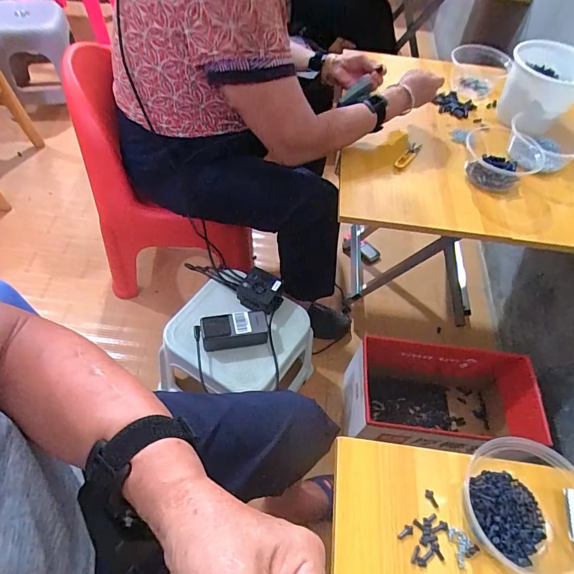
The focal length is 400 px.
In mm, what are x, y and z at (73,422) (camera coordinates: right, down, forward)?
(-150, 95, 263)

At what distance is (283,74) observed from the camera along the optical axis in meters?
0.76

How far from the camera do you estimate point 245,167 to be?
876 mm

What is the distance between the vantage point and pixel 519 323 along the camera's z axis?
1.16 metres

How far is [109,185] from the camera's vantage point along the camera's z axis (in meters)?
0.96

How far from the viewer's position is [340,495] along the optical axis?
44.4cm

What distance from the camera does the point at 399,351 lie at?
96.4 centimetres

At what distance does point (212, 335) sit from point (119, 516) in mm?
544

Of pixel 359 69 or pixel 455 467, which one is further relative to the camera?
pixel 359 69

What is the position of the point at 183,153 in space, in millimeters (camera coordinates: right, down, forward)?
(-222, -277, 867)

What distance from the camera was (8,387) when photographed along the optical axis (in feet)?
0.91

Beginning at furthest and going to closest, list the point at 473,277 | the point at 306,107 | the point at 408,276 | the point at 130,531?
the point at 473,277 > the point at 408,276 > the point at 306,107 > the point at 130,531

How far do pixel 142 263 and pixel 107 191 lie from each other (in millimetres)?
315

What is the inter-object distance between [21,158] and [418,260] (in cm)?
156.1

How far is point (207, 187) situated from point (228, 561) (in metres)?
0.82

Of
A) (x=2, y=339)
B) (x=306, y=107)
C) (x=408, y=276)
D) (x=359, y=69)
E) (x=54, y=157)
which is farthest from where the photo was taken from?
(x=54, y=157)

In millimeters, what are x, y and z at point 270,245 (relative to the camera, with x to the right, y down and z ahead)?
(-60, -136, 1373)

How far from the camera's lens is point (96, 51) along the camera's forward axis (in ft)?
3.05

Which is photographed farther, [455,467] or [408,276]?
[408,276]

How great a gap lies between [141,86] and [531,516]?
3.028ft

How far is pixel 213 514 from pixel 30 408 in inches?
6.61

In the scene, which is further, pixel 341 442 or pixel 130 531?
pixel 341 442

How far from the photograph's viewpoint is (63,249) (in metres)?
1.35
